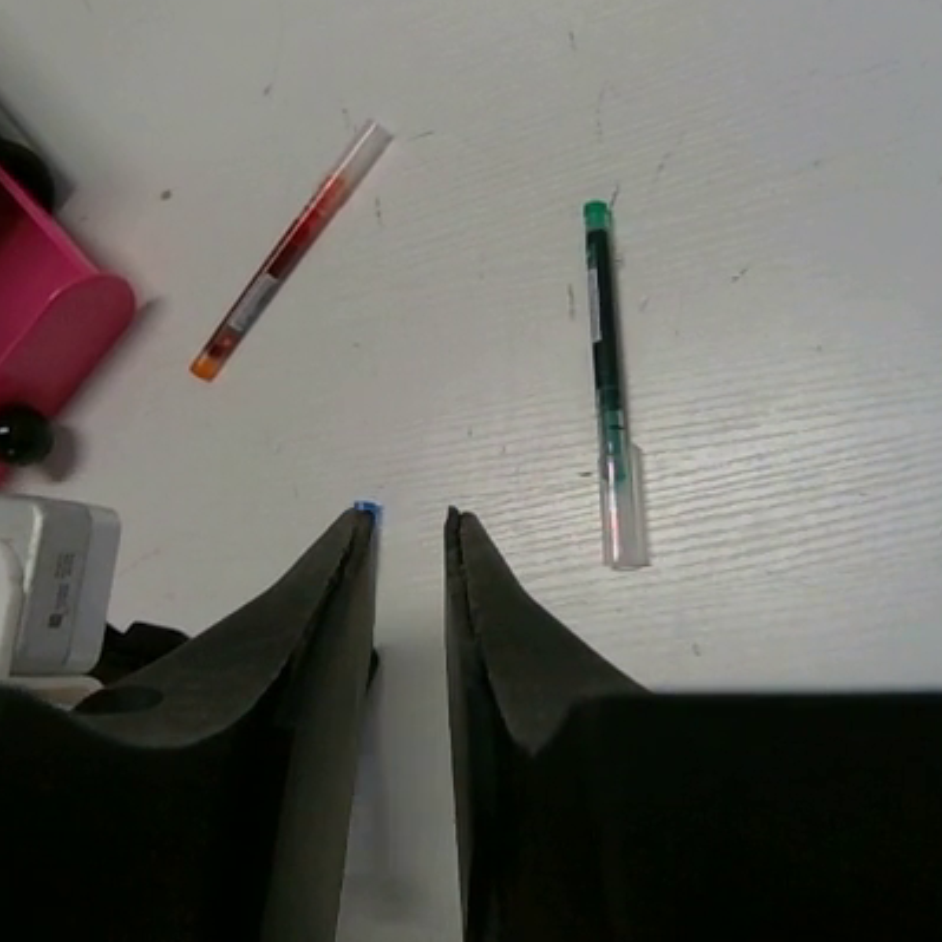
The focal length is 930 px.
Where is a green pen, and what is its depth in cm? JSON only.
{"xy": [624, 539], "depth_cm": 33.3}
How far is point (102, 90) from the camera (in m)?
0.51
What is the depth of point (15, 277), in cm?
48.6
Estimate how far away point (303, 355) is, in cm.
41.3
